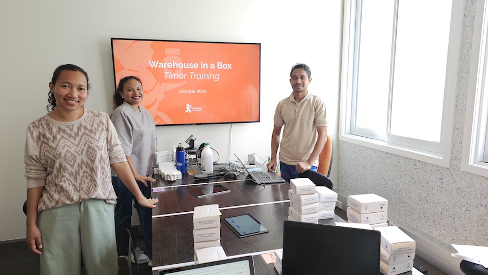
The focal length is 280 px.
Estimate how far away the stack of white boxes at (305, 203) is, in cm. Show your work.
Endpoints: (303, 177), (303, 222)
True span: about 22.7 cm
Span in pixels = 222 - 177 = 45 px
Depth = focal length * true span / span in pixels = 280 * 22.7 / 45 = 141.2 cm
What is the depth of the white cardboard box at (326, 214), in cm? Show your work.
Endpoints: (318, 215), (334, 213)
True span: about 9.1 cm
Span in pixels = sqrt((334 - 318)^2 + (215 - 213)^2) = 16 px
Depth = focal length * true span / span in pixels = 280 * 9.1 / 16 = 159.2 cm
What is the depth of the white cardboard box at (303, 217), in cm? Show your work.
Endpoints: (288, 213), (318, 219)
True span: about 16.0 cm
Span in pixels = sqrt((318 - 288)^2 + (219 - 213)^2) = 31 px
Depth = focal length * true span / span in pixels = 280 * 16.0 / 31 = 144.5 cm
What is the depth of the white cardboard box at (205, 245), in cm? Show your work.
Endpoints: (193, 247), (220, 242)
True span: about 11.7 cm
Span in pixels = sqrt((220 - 193)^2 + (247 - 242)^2) = 27 px
Depth = focal length * true span / span in pixels = 280 * 11.7 / 27 = 121.3 cm
